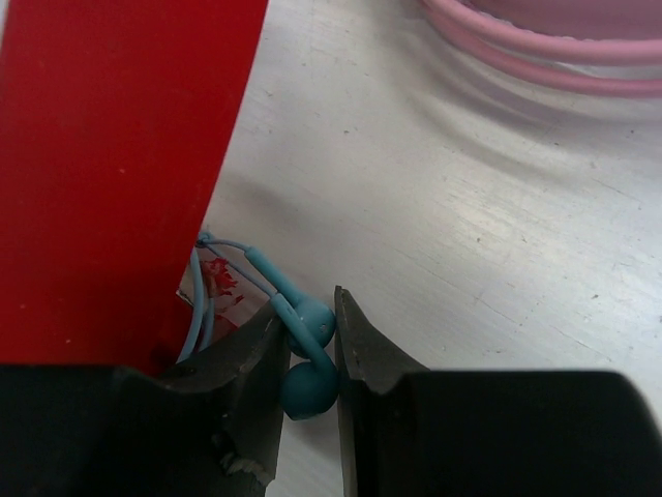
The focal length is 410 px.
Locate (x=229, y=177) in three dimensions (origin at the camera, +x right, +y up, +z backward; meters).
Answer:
(-0.044, 0.033, -0.174)

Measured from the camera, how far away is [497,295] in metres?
0.14

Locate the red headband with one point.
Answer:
(114, 156)

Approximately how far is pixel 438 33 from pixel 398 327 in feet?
0.36

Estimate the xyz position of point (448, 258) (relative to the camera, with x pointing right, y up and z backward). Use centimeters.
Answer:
(4.2, -0.1, -14.6)

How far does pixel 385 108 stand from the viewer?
0.510 ft

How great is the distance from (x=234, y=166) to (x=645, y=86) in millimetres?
143

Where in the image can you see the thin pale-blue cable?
(198,299)

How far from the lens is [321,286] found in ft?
0.52

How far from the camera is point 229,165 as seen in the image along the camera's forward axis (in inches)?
6.86

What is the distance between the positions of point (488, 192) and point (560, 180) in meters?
0.02

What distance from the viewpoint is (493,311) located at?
0.463 feet

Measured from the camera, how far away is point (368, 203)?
15.6cm

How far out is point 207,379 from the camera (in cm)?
7.0

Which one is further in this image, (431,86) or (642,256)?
(431,86)

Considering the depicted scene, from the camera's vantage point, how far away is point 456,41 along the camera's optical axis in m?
0.14

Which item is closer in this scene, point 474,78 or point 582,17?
point 582,17

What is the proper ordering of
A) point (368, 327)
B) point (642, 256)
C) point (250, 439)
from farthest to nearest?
point (642, 256)
point (368, 327)
point (250, 439)
